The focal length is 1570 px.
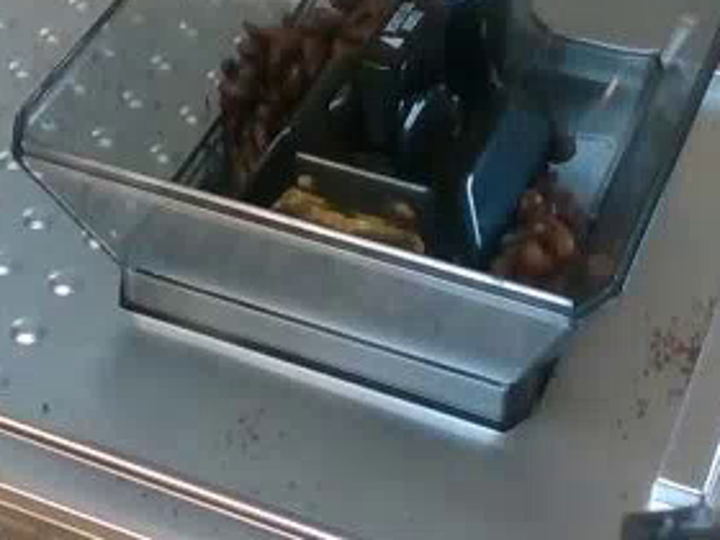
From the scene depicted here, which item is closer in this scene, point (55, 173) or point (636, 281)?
point (55, 173)

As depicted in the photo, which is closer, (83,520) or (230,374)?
(83,520)

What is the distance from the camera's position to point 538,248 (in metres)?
0.37

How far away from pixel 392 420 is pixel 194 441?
0.149 feet

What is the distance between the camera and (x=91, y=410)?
359 mm

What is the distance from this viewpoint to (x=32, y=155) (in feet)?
1.10

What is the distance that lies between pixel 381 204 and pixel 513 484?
0.07 metres

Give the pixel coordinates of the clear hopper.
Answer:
[405, 68]

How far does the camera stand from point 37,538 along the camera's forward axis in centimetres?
34.9

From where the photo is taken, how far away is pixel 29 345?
37.4 cm

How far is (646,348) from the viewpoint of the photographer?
0.37 metres

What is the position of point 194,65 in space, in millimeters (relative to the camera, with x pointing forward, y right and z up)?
(412, -44, 54)

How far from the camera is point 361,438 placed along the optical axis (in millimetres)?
356

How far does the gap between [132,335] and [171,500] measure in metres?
0.05

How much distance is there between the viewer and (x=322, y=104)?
387mm

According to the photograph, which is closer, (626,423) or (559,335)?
(559,335)

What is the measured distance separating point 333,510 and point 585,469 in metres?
0.06

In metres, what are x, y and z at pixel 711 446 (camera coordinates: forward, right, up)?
(0.348, 0.075, -0.038)
